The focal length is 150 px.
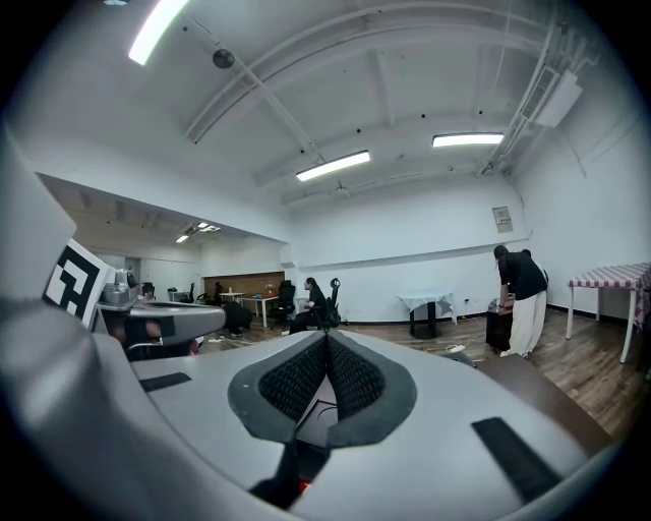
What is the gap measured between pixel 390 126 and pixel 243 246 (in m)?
5.617

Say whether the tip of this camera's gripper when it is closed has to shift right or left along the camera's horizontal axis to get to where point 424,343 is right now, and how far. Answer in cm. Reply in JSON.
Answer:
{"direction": "right", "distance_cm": 160.2}

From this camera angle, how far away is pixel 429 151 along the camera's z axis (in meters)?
2.455

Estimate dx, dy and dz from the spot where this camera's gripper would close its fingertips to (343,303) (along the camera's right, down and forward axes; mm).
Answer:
(415, 1132, 3667)

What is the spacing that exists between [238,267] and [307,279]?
3870 mm

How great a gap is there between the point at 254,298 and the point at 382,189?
4.453 m

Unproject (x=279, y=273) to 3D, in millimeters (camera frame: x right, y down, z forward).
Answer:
(-1464, 510, 4601)

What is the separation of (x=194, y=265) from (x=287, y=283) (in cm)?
524.7

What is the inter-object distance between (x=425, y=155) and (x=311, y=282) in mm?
3534

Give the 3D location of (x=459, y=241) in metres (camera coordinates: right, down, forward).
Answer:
(2.840, -0.320, 2.724)

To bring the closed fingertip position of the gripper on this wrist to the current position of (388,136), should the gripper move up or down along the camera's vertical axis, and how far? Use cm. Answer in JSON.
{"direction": "up", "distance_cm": 223.6}

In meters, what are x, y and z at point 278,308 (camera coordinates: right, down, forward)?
(-1.326, 1.421, 3.978)

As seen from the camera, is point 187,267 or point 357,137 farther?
point 187,267

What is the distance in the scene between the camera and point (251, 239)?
5.181 m

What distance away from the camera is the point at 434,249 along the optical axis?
2.949 meters

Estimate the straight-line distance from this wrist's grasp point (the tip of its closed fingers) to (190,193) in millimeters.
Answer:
2991

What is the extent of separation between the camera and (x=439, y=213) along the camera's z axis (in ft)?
9.575

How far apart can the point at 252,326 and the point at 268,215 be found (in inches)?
114.07

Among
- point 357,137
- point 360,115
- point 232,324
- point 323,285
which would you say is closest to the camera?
point 360,115

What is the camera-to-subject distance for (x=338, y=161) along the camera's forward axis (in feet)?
7.314

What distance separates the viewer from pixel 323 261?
4.036 metres

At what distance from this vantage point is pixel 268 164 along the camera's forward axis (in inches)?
115.53

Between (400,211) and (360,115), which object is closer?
(360,115)

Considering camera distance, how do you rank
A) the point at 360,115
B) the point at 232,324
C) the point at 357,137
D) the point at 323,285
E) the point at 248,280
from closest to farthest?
the point at 360,115 → the point at 357,137 → the point at 232,324 → the point at 323,285 → the point at 248,280

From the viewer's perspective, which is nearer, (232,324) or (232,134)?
(232,134)

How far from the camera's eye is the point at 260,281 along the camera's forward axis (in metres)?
4.893

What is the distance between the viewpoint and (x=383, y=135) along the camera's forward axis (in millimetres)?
2290
